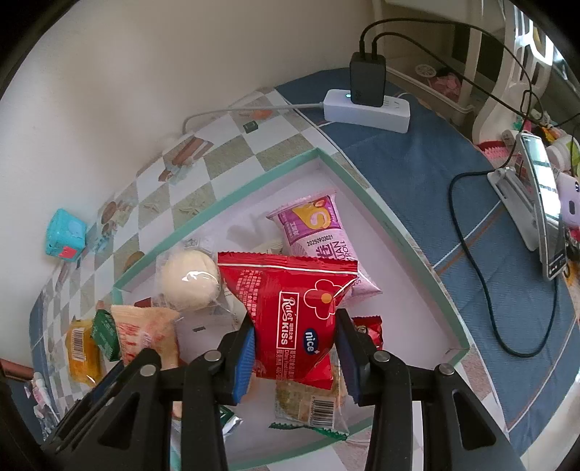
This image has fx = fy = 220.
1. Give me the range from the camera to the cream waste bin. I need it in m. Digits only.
not in the image
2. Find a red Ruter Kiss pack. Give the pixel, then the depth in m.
(290, 308), 0.101 meters
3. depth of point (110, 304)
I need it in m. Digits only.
0.235
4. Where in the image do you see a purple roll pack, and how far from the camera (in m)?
(319, 232), 0.164 meters
